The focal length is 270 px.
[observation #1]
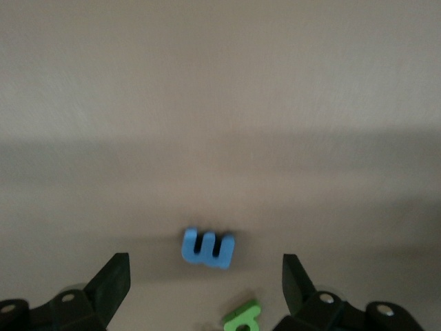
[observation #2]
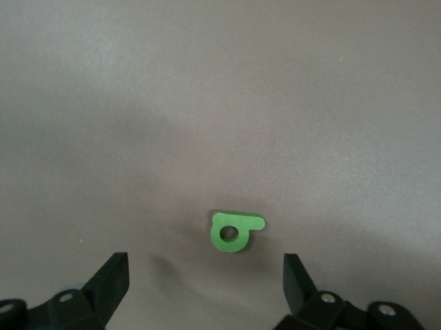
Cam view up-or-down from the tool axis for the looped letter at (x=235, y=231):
up
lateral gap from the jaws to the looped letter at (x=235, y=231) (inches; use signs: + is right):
+0.7
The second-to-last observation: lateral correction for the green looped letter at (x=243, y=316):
right
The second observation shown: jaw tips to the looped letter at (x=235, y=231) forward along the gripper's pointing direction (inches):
0.3
